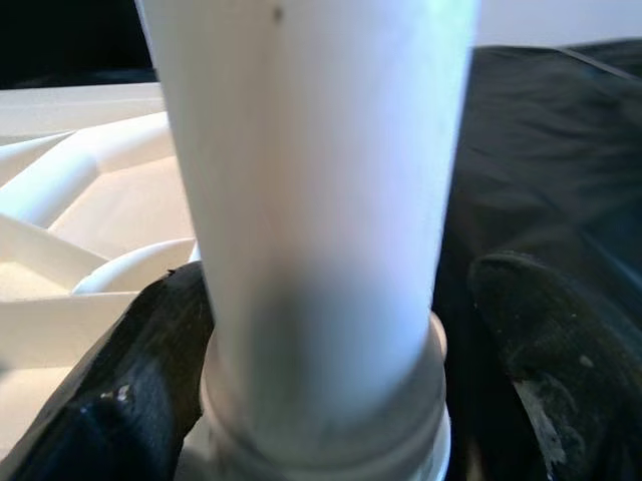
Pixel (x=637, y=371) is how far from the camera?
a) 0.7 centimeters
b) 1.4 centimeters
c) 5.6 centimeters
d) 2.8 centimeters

c)

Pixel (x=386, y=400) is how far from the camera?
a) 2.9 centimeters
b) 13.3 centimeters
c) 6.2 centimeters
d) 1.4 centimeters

c)

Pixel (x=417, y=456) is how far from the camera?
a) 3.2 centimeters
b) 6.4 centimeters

b)

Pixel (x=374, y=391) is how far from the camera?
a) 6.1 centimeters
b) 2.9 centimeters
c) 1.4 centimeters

a)

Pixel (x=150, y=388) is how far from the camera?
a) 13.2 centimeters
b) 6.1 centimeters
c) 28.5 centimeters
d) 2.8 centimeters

b)

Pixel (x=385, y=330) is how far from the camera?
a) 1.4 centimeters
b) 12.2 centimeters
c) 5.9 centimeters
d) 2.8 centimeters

c)

